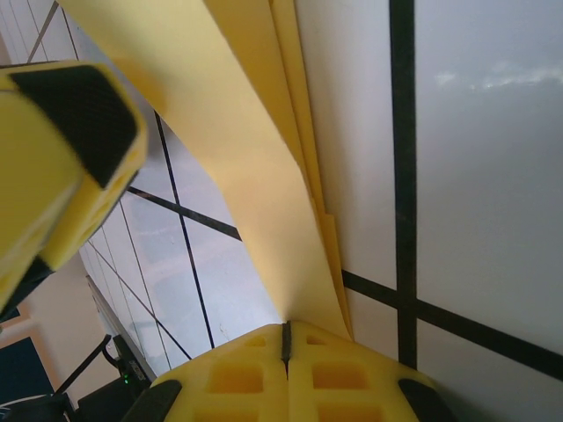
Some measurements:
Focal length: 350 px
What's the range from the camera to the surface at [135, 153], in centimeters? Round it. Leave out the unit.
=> 8
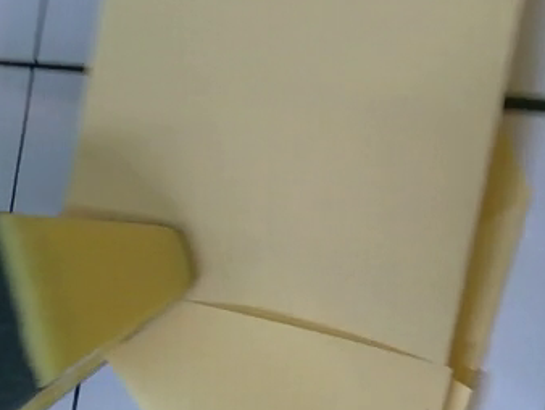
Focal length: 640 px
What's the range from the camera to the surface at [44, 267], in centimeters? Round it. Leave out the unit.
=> 13
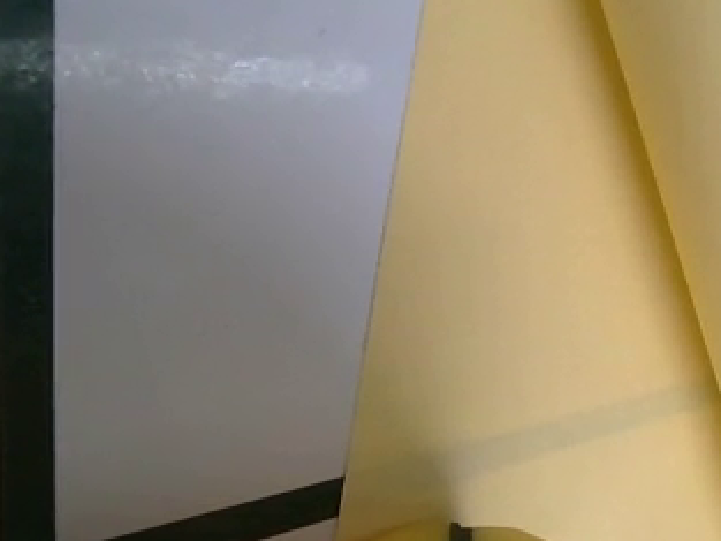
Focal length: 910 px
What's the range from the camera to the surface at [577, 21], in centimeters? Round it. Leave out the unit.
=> 9
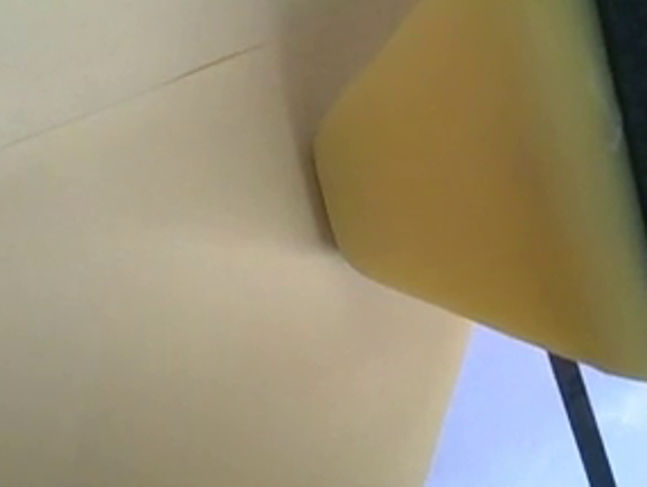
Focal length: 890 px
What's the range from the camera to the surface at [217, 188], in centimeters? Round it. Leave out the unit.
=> 9
